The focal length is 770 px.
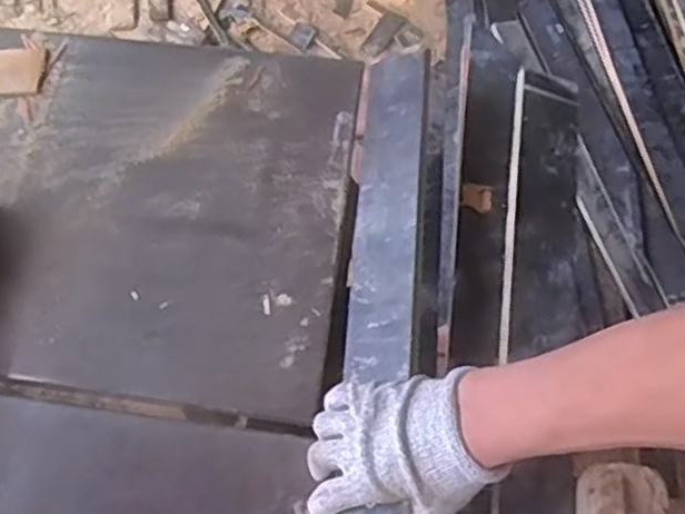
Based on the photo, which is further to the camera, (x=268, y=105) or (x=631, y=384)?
(x=268, y=105)

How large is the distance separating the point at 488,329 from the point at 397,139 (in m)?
0.188

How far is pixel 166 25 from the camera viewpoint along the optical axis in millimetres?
1754

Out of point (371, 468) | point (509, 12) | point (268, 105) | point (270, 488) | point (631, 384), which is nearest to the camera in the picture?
point (631, 384)

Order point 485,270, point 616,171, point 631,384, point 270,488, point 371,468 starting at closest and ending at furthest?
point 631,384
point 371,468
point 270,488
point 485,270
point 616,171

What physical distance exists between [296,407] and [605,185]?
1.044 meters

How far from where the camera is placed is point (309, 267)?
716 mm

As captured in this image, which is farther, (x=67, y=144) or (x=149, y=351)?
(x=67, y=144)

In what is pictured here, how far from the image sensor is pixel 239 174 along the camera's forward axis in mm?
751

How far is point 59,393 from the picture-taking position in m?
0.650

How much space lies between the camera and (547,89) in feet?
2.536

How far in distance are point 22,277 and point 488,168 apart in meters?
0.454

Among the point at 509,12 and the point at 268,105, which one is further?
the point at 509,12

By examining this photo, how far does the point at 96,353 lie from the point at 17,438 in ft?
0.312

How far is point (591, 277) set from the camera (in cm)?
145.3

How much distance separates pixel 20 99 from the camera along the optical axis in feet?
2.545

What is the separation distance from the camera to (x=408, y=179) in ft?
2.221

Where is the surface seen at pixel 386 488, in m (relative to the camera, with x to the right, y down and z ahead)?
(0.030, 0.158, 0.527)

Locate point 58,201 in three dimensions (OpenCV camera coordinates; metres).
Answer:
(-0.275, -0.053, 0.730)

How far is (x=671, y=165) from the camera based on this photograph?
5.049 ft

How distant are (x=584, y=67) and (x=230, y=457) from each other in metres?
1.306

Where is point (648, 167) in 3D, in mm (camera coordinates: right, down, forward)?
(601, -176, 1540)
